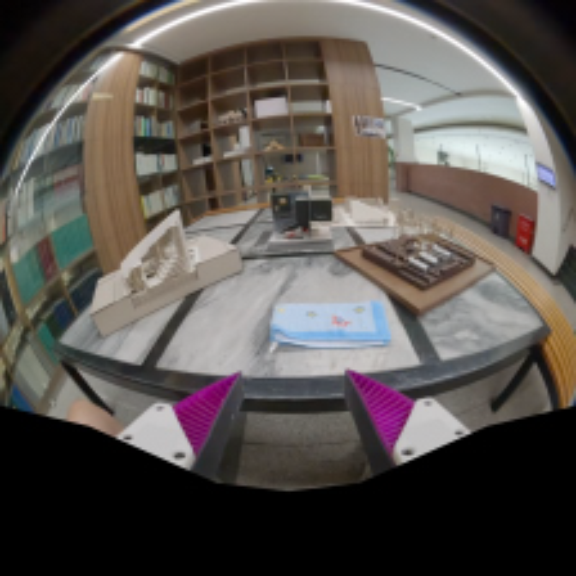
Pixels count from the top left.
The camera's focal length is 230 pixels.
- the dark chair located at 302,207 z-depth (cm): 91.2
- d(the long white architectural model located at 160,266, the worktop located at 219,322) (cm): 32.2
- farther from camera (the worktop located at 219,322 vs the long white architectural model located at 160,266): long white architectural model
